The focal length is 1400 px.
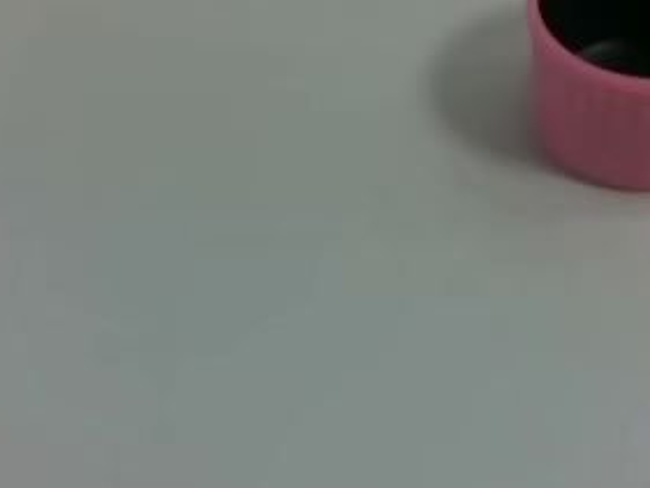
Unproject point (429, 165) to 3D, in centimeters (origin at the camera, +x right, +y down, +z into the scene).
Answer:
(3.7, -2.8, 50.3)

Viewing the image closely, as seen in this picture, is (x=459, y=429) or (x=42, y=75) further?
(x=42, y=75)

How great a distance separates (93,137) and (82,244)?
5.3 cm

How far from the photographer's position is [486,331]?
0.452 metres

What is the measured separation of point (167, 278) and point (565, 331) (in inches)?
5.24

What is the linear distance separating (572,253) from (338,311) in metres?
0.082

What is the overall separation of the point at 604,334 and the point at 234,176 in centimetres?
14.3

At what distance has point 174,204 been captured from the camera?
49.5 centimetres

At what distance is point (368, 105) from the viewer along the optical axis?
525 millimetres

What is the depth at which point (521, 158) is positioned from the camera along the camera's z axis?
50.4 centimetres

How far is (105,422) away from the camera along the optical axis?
1.425ft

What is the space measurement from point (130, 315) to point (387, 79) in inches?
5.61

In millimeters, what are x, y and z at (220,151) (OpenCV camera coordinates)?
(-38, -34, 513)

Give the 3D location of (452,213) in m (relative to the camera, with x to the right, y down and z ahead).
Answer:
(0.044, -0.010, 0.487)

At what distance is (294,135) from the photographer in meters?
0.517

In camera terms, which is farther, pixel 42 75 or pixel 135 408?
pixel 42 75

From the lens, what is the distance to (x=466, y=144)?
0.509 metres

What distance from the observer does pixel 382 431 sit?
1.406 ft

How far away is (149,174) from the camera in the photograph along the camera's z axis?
19.92 inches

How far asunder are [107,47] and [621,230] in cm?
21.3

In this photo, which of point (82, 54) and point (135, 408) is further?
point (82, 54)
